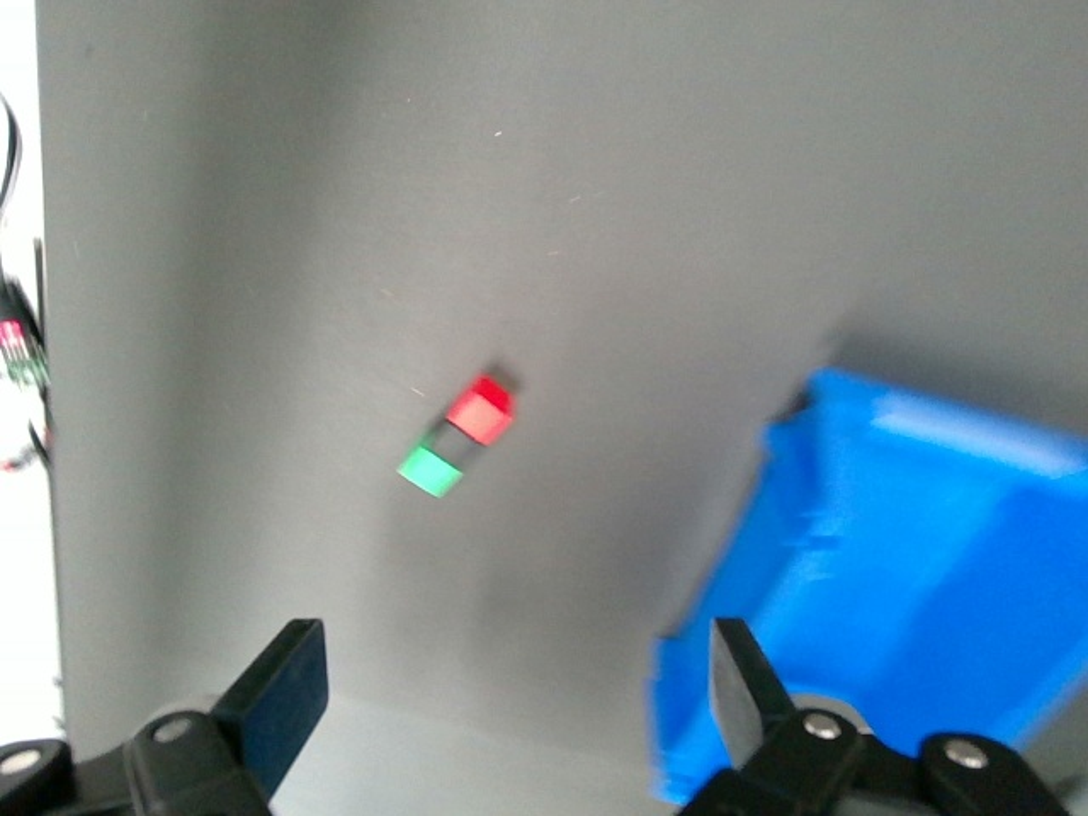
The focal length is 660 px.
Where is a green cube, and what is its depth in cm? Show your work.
Position in the image: (432, 475)
Edge pixels: (408, 458), (451, 487)
Apparent size = √((451 − 408)² + (487 − 458)²) = 52 px
Real size ≈ 4.4 cm
Depth = focal length × real size ÷ apparent size = 660 × 4.4 ÷ 52 = 55.8 cm
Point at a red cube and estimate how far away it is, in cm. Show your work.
Position in the image: (481, 412)
Edge pixels: (464, 431), (505, 390)
Apparent size = √((505 − 464)² + (431 − 390)²) = 58 px
Real size ≈ 4.6 cm
Depth = focal length × real size ÷ apparent size = 660 × 4.6 ÷ 58 = 52.3 cm
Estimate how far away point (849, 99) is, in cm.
44.1
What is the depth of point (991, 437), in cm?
46.4
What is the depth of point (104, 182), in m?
0.464
